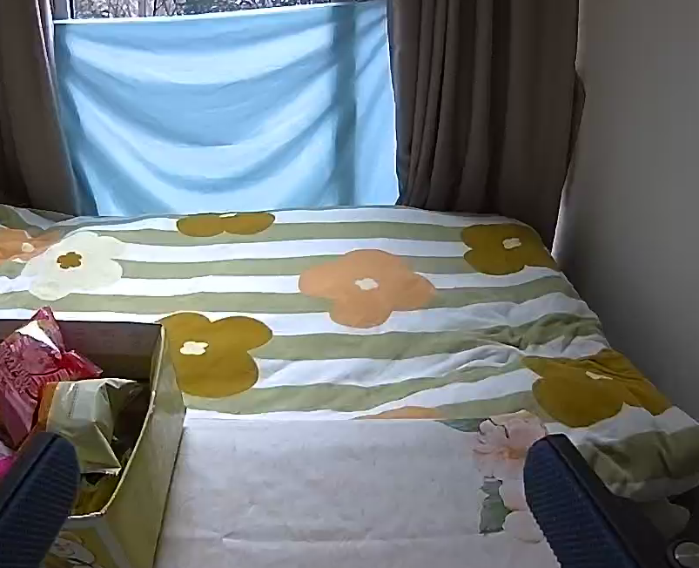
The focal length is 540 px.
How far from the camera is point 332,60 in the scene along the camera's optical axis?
59.23 inches

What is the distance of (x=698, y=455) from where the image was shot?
0.630 m

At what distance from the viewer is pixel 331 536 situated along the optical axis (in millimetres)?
446

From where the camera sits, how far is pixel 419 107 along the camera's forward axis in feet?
4.716

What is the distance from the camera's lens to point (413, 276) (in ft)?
3.853

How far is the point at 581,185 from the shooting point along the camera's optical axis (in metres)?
1.502

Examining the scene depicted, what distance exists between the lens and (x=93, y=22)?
134.8 cm

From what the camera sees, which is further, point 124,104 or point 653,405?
point 124,104

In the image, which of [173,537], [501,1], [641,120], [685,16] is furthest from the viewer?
[501,1]

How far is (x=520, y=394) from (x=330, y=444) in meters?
0.381

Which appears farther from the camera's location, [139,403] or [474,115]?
[474,115]

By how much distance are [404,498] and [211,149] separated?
4.455ft

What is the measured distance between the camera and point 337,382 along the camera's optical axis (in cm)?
90.1

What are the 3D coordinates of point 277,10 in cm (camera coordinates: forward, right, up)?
(142.1, -19.8, 81.0)

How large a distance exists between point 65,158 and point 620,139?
1599 mm

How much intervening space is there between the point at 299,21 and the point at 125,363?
4.134 ft

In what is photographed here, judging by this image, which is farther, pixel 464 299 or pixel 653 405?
pixel 464 299

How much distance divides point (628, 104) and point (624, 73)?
0.079 metres

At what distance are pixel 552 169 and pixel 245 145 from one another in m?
0.953

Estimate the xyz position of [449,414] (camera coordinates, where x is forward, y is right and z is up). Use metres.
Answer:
(0.763, 0.150, -0.190)

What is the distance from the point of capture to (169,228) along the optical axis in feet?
4.384

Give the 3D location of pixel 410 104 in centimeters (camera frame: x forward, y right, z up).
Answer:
(144.8, 17.9, 50.6)

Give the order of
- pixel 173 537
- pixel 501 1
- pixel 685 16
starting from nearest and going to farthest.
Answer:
pixel 173 537, pixel 685 16, pixel 501 1
